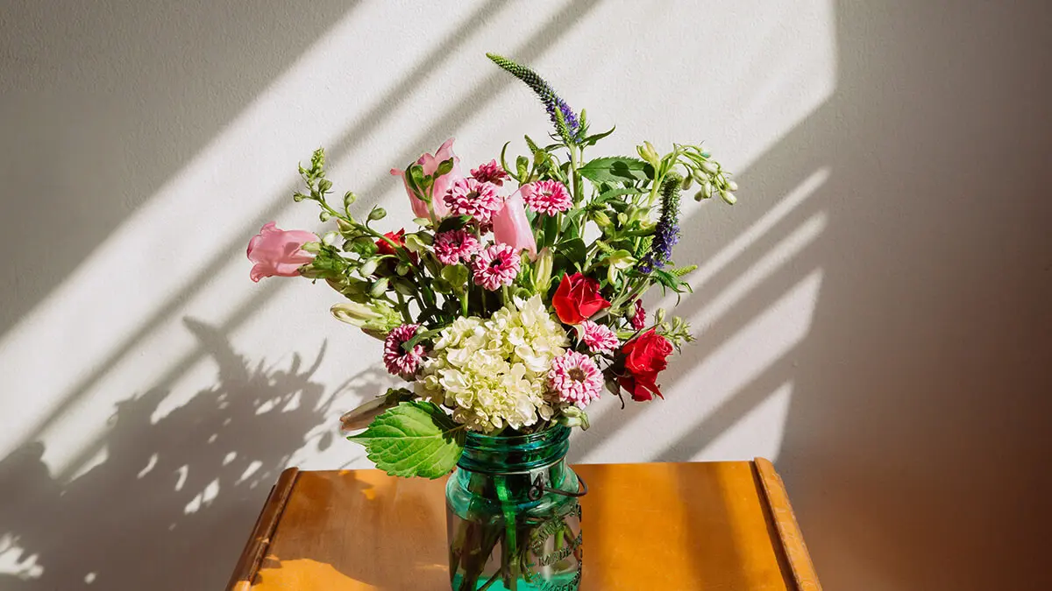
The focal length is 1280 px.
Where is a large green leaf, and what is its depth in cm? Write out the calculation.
Pixel: (414, 440)
Edge pixels: (347, 438), (463, 443)
Apparent size = sqrt((463 - 347)^2 + (443 - 438)^2) = 116 px
Physical size ≈ 7.9 cm
Depth = focal length * physical size / apparent size = 1280 * 7.9 / 116 = 87.2 cm
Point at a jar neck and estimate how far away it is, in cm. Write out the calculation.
Pixel: (515, 451)
Edge pixels: (459, 459), (569, 445)
Apparent size = sqrt((569 - 459)^2 + (459 - 445)^2) = 111 px
Physical size ≈ 7.9 cm
Depth = focal length * physical size / apparent size = 1280 * 7.9 / 111 = 91.1 cm
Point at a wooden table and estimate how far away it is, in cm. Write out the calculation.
Pixel: (614, 526)
Edge pixels: (252, 534), (795, 526)
Apparent size = sqrt((795 - 252)^2 + (534 - 526)^2) = 543 px
Physical size ≈ 45.7 cm
Depth = focal length * physical size / apparent size = 1280 * 45.7 / 543 = 107.7 cm
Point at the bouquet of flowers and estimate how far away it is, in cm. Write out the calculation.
Pixel: (505, 282)
Edge pixels: (366, 333), (732, 193)
Apparent size = sqrt((732 - 366)^2 + (333 - 193)^2) = 392 px
Physical size ≈ 27.6 cm
Depth = focal length * physical size / apparent size = 1280 * 27.6 / 392 = 90.1 cm
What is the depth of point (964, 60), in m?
1.120
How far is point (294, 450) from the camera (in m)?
1.232
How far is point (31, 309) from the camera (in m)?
1.184
